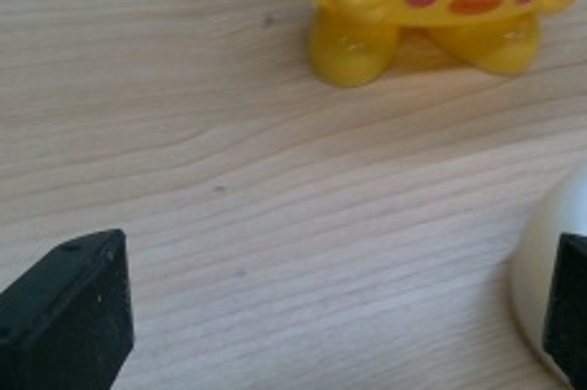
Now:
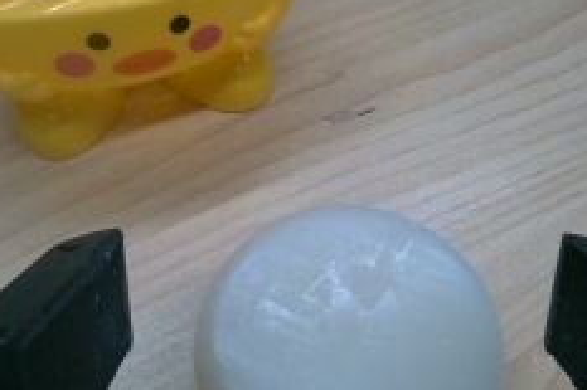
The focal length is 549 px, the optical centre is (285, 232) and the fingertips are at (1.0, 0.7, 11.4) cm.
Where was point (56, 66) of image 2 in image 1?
out of view
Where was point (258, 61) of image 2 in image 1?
[533, 30]
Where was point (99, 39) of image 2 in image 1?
out of view
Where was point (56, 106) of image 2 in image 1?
[359, 38]
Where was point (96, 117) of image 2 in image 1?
[383, 55]
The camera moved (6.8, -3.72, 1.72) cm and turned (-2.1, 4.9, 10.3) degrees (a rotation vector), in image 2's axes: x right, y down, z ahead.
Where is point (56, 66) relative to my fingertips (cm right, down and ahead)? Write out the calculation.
In image 1: out of view, so can't triangulate
Depth ≈ 14.3 cm
Right of the camera = (x − centre x) × depth / focal length = (56 − 285) × 14.3 / 549 = -6.0 cm
Down from the camera = (y − centre y) × depth / focal length = (66 − 232) × 14.3 / 549 = -4.3 cm
Offset = (right, down, depth) − fingertips = (-6.0, -4.3, 14.3) − (1.0, 0.7, 11.4) = (-7.0, -5.0, 2.9) cm
Would closing now pinch that exact spot? no
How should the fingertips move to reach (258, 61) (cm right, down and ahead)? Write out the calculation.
In image 1: (533, 30)
Lens distortion: small
Without the rotation = (533, 30) rotated by (2.1, -4.9, -10.3) degrees = (441, -23)
Parallax in x = 441 − 258 = 183 px
Pixels from centre = 441 − 285 = 156 px
Depth = (focal length × move right − pixels from centre × move ahead) / parallax = (549 × 6.8 − 156 × 1.72) / 183 = (3733.2 − 268.32) / 183 = 3464.88 / 183 = 18.9 cm
Right of the camera = (x − centre x) × depth / focal length = (258 − 285) × 18.9 / 549 = -0.9 cm
Down from the camera = (y − centre y) × depth / focal length = (61 − 232) × 18.9 / 549 = -5.9 cm
Offset = (right, down, depth) − fingertips = (-0.9, -5.9, 18.9) − (1.0, 0.7, 11.4) = (-1.9, -6.6, 7.5) cm
Would closing now pinch that exact spot? no
